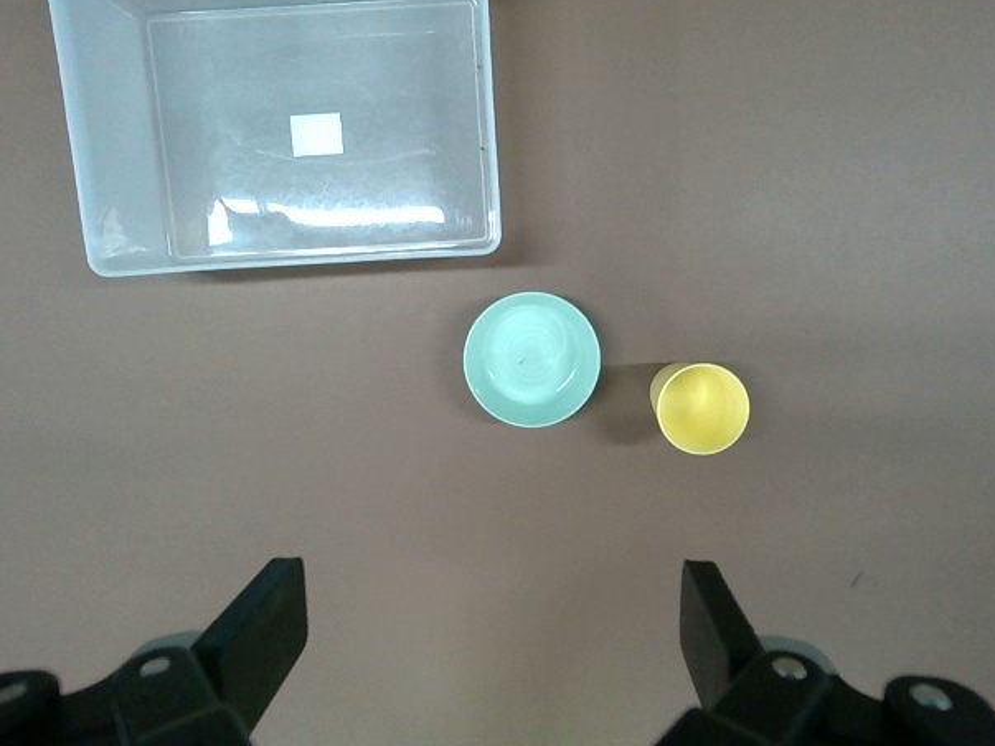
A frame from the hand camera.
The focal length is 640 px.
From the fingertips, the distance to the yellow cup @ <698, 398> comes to 44.7 centimetres.
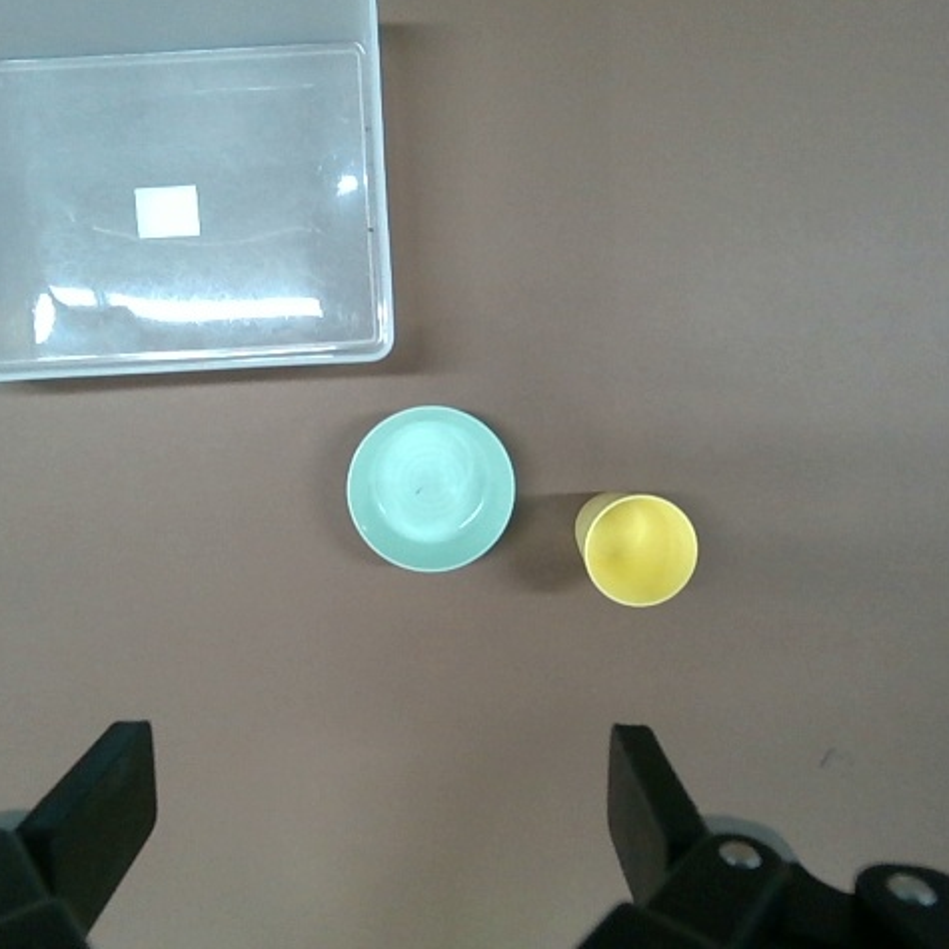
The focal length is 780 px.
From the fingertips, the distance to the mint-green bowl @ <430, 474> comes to 43.3 centimetres.
